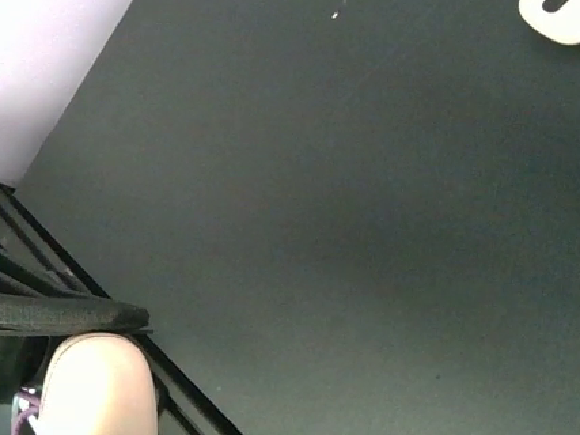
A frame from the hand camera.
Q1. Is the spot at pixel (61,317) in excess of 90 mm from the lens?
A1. yes

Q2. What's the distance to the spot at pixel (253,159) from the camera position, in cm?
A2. 49.1 cm.

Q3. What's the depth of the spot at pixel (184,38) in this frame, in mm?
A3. Roughly 583 mm from the viewpoint.

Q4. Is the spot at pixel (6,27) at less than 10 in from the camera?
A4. no

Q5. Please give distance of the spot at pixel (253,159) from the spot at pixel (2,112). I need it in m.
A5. I get 0.352 m.

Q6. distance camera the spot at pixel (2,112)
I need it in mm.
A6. Around 647 mm.

